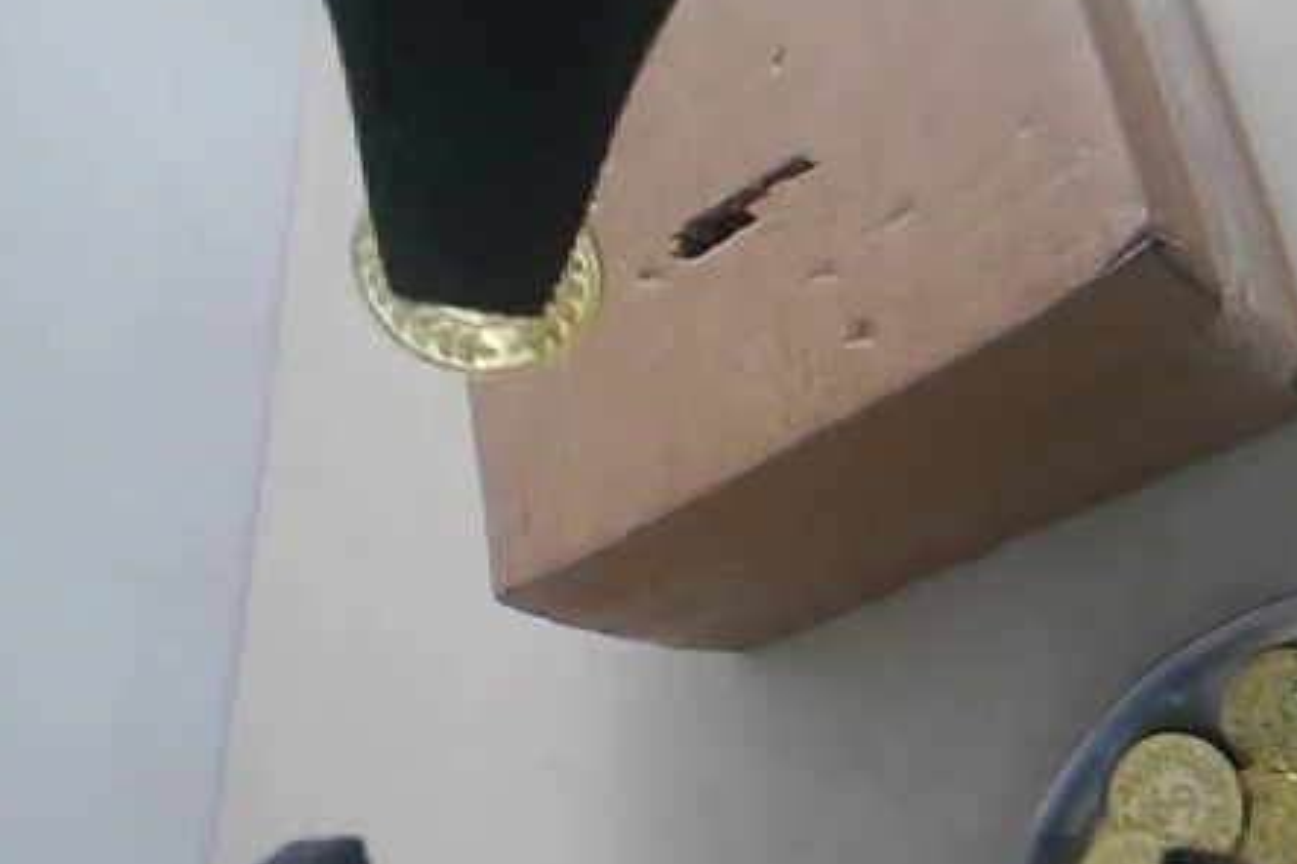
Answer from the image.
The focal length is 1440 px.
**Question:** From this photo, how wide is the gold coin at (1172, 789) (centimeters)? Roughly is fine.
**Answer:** 3 centimeters

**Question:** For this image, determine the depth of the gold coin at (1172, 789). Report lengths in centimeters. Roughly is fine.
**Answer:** 35 centimeters

